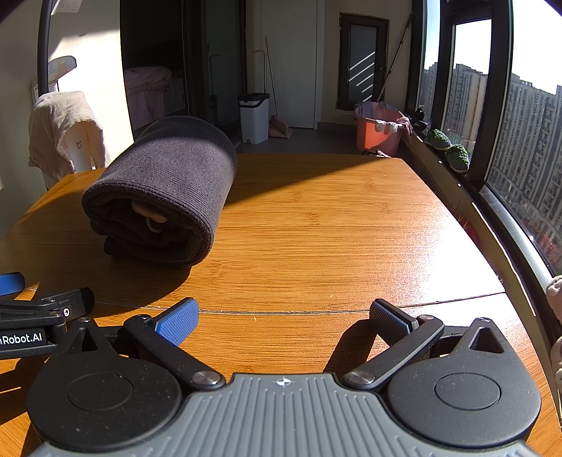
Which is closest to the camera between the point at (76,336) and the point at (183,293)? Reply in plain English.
I'd say the point at (76,336).
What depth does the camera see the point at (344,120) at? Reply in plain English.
It's about 2.274 m away.
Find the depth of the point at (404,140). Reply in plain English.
Roughly 1.768 m.
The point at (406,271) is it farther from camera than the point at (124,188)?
Yes
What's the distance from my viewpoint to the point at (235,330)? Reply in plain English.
Maybe 0.148 m.
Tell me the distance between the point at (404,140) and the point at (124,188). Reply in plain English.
approx 2.065 m
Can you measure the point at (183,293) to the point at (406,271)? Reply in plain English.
It comes to 0.164 m.
